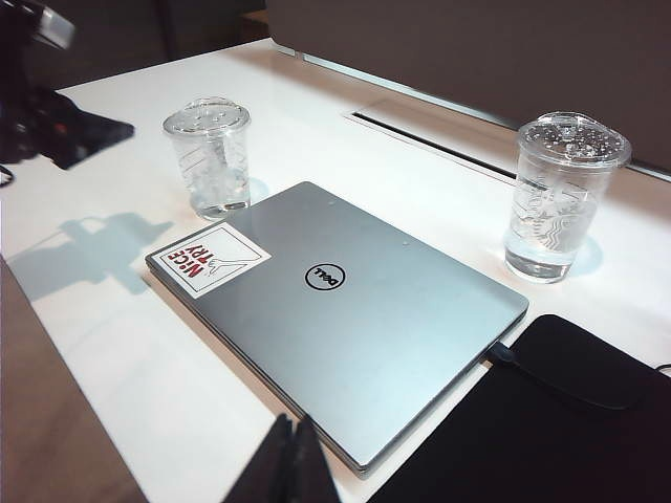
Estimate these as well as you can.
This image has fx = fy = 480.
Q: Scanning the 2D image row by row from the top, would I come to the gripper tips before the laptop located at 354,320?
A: no
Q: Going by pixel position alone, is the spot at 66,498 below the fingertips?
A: yes
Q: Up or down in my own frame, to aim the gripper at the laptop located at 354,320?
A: down
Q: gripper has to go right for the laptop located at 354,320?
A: yes
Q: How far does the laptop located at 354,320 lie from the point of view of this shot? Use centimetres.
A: 42.9
